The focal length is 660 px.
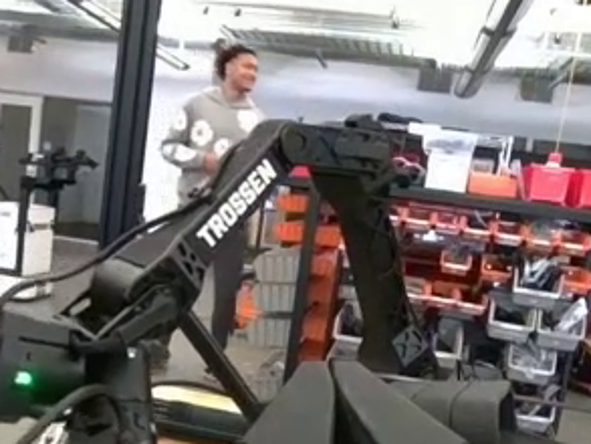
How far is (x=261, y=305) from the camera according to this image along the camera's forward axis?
2730 mm

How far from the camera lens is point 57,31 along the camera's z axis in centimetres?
430.2

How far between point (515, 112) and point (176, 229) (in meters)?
3.919

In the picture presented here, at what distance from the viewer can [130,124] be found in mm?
734

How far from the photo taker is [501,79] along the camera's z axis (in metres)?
4.146

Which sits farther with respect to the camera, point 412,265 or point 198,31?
point 198,31

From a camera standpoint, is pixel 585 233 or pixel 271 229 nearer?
pixel 585 233

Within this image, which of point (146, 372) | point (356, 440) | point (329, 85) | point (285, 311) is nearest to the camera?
point (356, 440)

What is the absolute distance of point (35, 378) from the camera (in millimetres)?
428

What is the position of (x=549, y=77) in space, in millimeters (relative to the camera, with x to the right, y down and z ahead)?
(1520, -856, 4068)

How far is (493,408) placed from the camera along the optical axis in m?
0.345

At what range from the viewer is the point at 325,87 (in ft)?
14.222

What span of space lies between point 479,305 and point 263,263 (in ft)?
3.158

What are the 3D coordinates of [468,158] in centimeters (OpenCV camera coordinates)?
(54.4, -19.6, 211.2)

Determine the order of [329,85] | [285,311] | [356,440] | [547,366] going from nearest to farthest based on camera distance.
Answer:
1. [356,440]
2. [547,366]
3. [285,311]
4. [329,85]

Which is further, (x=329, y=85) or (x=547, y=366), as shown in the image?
(x=329, y=85)

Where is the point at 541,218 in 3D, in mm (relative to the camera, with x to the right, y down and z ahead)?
(756, -5, 2055)

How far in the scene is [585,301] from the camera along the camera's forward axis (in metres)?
2.032

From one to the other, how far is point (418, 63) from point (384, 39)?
0.263m

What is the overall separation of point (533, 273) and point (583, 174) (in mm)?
334

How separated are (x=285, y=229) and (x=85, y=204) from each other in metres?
2.073

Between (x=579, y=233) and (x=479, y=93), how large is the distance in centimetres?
230.3

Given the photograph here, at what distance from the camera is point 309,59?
4367mm
